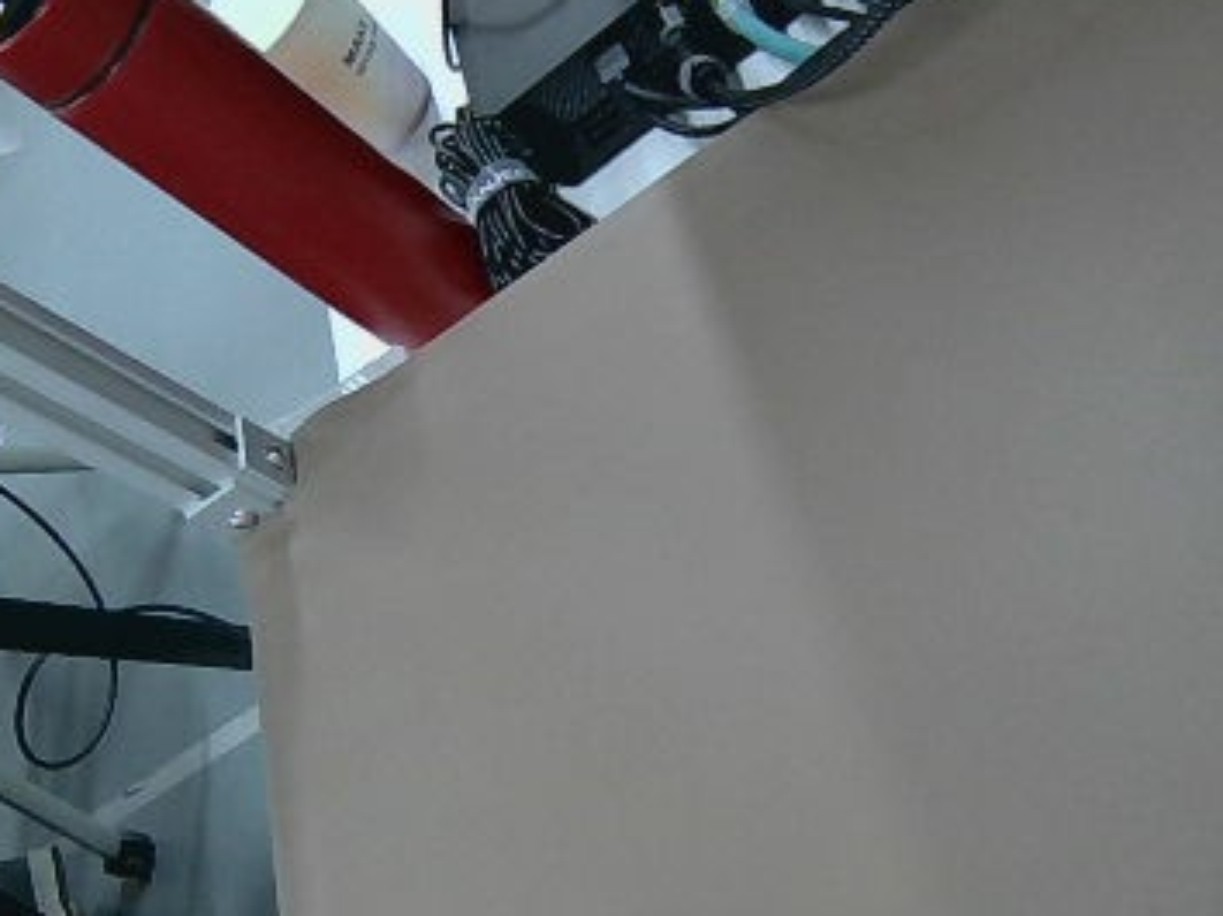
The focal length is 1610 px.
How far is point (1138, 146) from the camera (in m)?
0.46
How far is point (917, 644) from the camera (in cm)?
44.1
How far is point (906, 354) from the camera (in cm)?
47.9
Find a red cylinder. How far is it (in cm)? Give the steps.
Pixel: (236, 143)
Edges: (180, 201), (284, 72)
Size in pixels = √((284 - 180)² + (201 - 72)²) = 166 px
Real size ≈ 6.2 cm
Distance from the camera = focal length × real size / size in pixels = 1610 × 6.2 / 166 = 60.1 cm
